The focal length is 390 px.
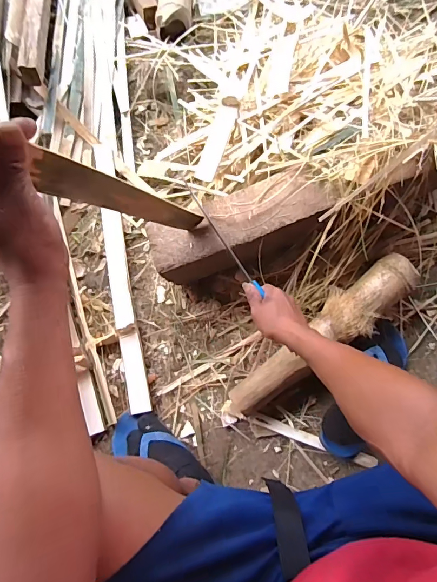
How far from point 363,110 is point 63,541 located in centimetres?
74.3

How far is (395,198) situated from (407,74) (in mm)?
232

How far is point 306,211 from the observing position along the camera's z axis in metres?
0.691

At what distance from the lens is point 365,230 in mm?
702

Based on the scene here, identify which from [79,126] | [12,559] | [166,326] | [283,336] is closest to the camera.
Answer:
[12,559]

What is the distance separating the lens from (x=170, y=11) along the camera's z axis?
0.960 metres

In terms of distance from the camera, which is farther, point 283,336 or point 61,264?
point 283,336

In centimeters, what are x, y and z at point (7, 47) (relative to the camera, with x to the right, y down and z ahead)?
(-52.5, -61.2, 98.1)

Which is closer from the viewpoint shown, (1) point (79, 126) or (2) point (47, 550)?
(2) point (47, 550)

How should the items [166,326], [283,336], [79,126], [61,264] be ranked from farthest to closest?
[79,126], [166,326], [283,336], [61,264]

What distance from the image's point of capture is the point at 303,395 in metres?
0.770

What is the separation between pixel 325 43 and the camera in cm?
86.0

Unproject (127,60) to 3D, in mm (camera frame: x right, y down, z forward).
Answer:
(-240, -620, 1031)

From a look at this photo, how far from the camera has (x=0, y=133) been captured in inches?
10.76

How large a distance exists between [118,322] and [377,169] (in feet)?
1.924

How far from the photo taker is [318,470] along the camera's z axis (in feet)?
2.433

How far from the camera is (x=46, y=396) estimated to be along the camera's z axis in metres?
0.303

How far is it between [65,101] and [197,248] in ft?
1.927

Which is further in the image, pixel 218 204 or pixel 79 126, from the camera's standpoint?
pixel 79 126

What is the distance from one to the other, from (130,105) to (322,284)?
26.17 inches

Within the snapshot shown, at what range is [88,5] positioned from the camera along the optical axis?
104.5cm

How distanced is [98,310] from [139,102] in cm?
54.4

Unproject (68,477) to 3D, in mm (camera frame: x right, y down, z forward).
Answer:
(-106, 132, 291)
